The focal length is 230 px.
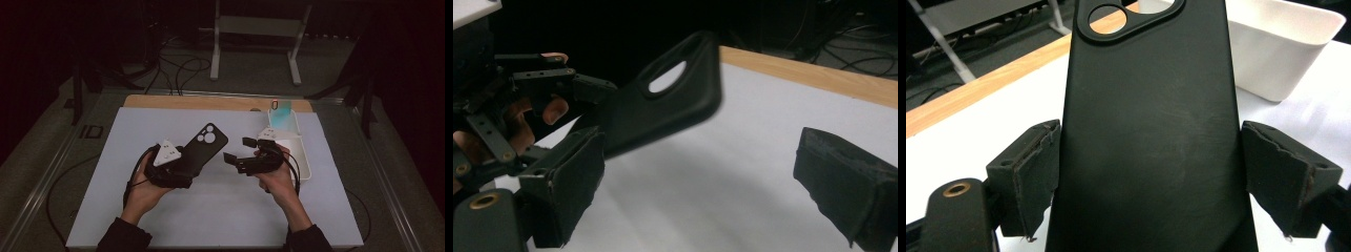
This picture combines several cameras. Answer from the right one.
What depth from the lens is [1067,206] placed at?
8.9 centimetres

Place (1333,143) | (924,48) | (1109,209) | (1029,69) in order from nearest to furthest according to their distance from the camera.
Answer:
(1109,209) < (1333,143) < (1029,69) < (924,48)

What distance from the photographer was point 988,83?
414 mm

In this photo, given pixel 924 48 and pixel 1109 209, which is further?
pixel 924 48

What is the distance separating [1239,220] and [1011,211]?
78 millimetres

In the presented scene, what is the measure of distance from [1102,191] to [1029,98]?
1.008 ft

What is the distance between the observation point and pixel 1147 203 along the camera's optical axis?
8.7cm

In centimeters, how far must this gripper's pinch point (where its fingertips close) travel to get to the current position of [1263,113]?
26.1

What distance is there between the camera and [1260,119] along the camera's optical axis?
0.30 m

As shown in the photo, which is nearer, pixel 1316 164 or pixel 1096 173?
pixel 1316 164

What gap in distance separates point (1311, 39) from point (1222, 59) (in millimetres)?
308

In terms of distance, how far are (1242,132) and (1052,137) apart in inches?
2.92

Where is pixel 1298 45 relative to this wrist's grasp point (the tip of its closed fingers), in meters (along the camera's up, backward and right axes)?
(0.091, -0.138, 0.177)

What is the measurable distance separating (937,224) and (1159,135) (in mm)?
72

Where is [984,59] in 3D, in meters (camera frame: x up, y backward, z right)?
(0.473, -1.597, -1.020)

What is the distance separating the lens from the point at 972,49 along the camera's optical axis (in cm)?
168.2

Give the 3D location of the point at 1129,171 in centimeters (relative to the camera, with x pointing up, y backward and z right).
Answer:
(-1.8, -9.1, 0.0)

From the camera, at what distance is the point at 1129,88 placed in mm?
100

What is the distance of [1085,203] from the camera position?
8.9cm

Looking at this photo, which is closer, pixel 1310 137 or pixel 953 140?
pixel 1310 137

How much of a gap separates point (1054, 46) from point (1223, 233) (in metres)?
0.49

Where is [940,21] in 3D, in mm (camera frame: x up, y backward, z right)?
(589, -1273, -1060)

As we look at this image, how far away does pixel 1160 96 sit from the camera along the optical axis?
3.83 inches

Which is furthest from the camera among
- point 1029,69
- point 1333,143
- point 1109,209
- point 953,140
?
point 1029,69

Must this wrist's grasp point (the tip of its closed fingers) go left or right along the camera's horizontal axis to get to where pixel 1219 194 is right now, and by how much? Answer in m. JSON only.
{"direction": "right", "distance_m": 0.025}

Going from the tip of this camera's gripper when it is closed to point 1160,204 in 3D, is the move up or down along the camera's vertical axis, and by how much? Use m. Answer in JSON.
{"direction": "down", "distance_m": 0.028}

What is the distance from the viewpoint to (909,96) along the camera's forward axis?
1.36 metres
